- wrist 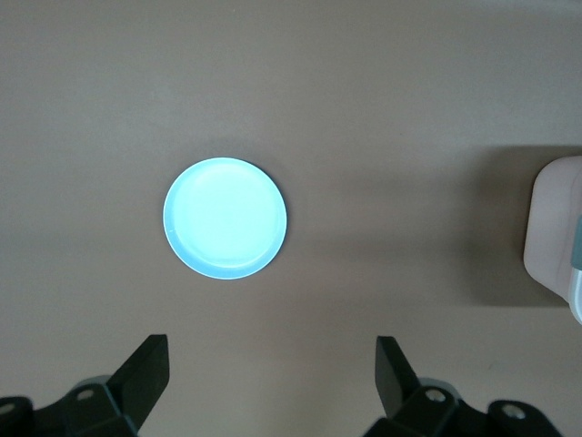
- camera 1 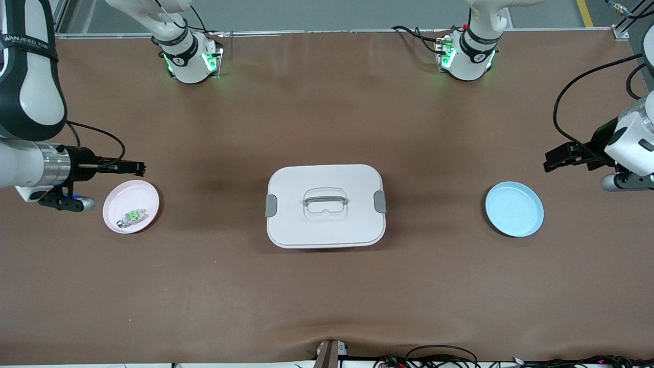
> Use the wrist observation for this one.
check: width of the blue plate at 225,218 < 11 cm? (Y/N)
N.
